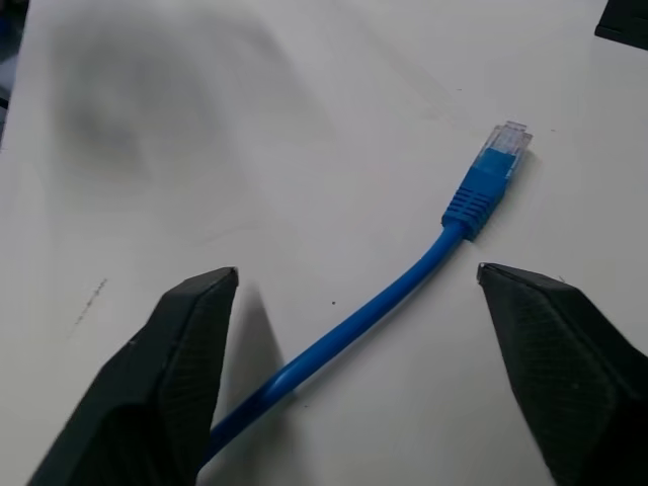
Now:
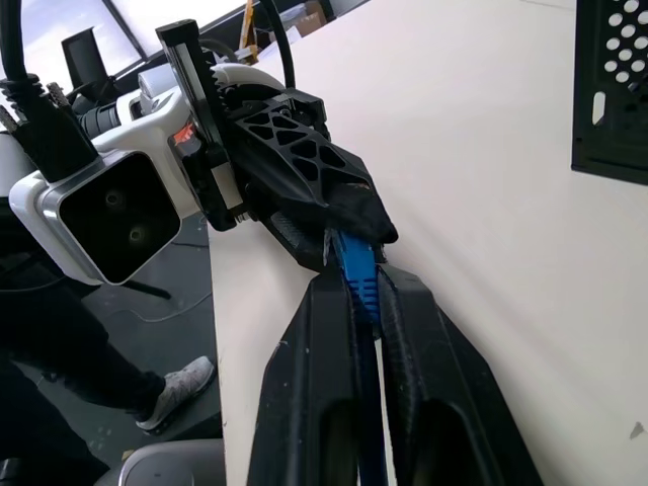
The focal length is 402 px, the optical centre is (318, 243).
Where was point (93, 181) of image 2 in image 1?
out of view
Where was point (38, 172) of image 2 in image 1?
out of view
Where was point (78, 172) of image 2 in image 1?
out of view
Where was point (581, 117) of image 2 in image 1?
out of view
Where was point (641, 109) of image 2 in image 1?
out of view
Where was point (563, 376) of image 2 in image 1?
hidden
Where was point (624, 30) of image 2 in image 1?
out of view
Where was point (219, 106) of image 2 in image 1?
out of view
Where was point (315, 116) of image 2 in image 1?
out of view
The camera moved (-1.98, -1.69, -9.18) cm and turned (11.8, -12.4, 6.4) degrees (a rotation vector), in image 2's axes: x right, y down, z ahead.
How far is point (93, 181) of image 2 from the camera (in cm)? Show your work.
In image 1: out of view, so can't triangulate
Estimated depth ≈ 13.6 cm
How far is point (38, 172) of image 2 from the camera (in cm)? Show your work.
In image 1: out of view, so can't triangulate
Estimated depth ≈ 14.0 cm
